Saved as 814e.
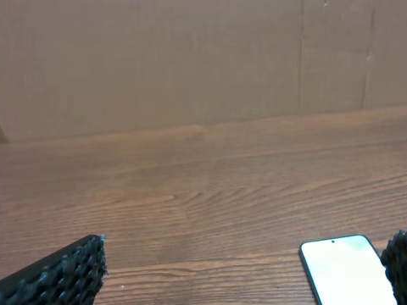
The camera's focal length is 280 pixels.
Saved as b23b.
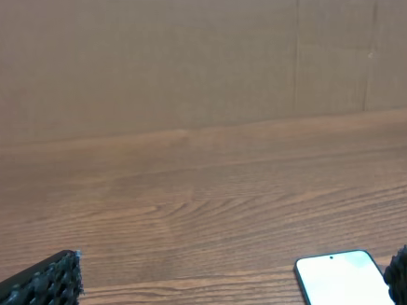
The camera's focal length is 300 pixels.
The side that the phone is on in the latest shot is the right.
